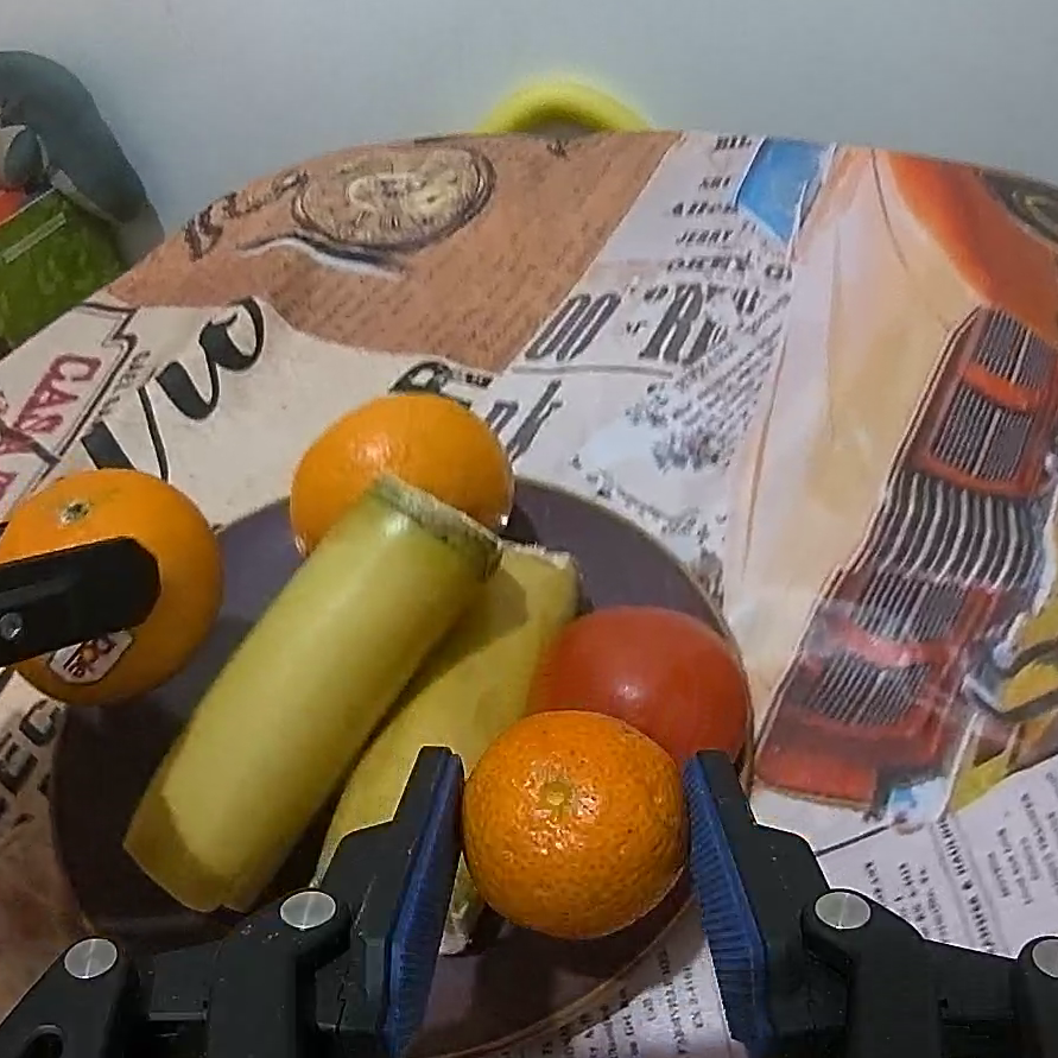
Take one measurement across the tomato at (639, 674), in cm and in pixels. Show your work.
True size ≈ 4.7 cm
Opposite edges: (552, 644), (750, 712)
Size in pixels = √((750 − 552)² + (712 − 644)²) = 209 px
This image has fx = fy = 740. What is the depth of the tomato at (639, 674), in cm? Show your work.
Distance from the camera = focal length × true size ÷ size in pixels = 740 × 4.7 ÷ 209 = 16.6 cm
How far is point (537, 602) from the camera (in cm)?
19.1
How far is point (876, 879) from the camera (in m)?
0.152
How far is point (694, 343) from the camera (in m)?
0.299
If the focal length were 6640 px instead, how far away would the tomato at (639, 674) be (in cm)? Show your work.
Distance from the camera = focal length × true size ÷ size in pixels = 6640 × 4.7 ÷ 209 = 149.3 cm
